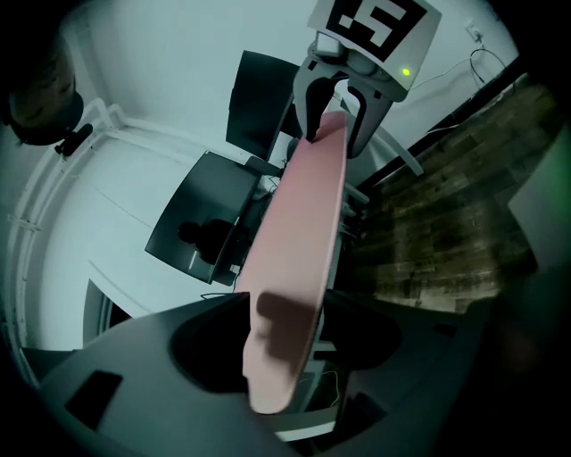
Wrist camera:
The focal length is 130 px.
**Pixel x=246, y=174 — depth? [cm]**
around 68 centimetres

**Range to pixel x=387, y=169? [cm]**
around 87 centimetres

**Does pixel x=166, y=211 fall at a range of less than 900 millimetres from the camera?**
yep

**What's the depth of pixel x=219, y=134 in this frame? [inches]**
around 39 inches

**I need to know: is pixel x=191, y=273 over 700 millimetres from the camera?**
nope

